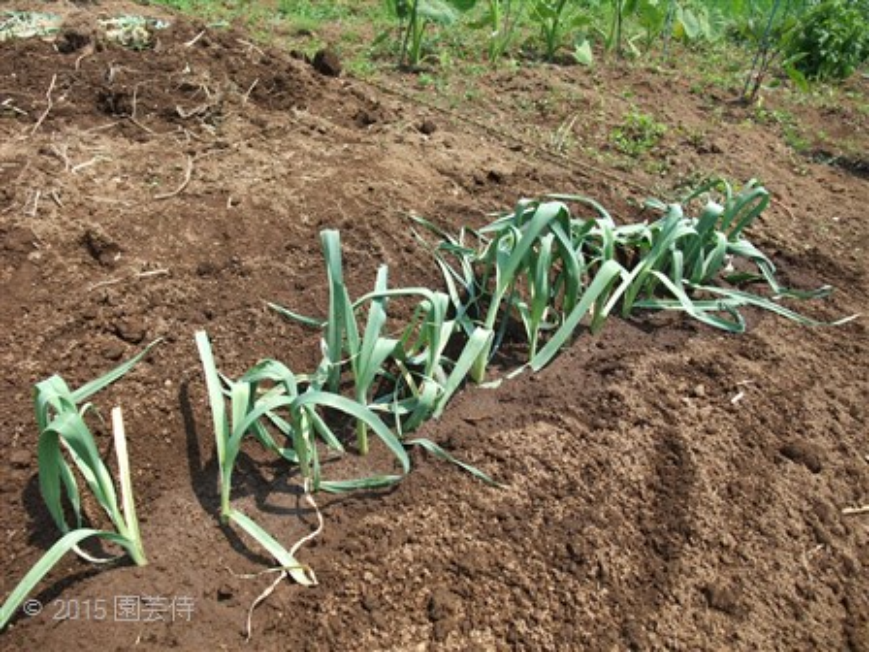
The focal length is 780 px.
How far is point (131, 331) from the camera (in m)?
2.303
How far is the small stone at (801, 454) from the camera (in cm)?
224.6
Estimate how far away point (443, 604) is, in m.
1.706
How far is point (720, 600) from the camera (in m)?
1.835
